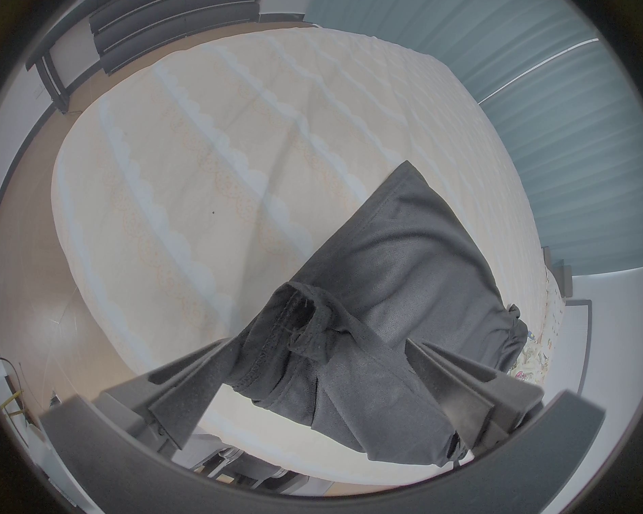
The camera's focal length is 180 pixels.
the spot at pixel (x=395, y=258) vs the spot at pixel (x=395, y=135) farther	spot at pixel (x=395, y=135)
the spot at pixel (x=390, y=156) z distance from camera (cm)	18.8
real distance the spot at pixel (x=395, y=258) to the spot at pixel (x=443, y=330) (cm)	11.8
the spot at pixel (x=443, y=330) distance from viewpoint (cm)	17.6
